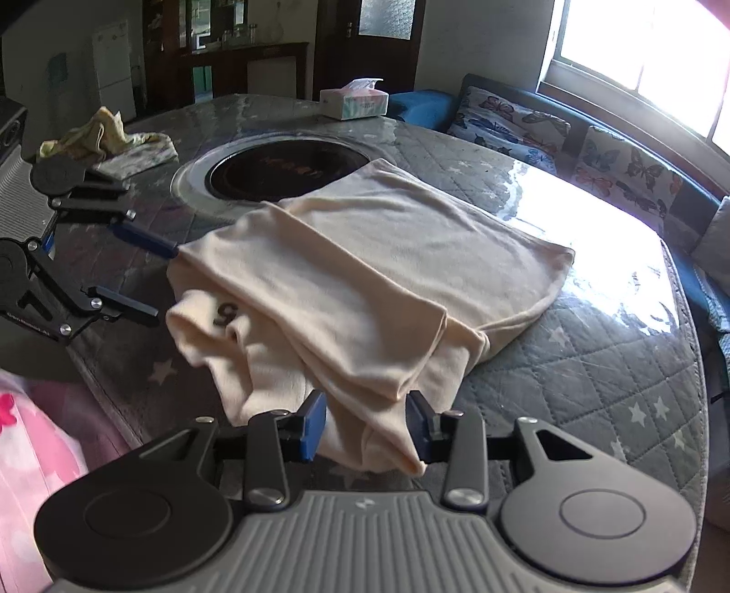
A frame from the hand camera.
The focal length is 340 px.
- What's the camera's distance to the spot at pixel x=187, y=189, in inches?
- 14.8 in
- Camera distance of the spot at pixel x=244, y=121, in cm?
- 58.2 cm
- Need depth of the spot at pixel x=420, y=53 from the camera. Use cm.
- 165.4 cm
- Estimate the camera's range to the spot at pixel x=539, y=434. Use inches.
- 3.0 in
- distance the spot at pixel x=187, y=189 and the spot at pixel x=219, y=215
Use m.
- 0.100 m
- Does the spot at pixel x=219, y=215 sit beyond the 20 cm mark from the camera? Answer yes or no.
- yes
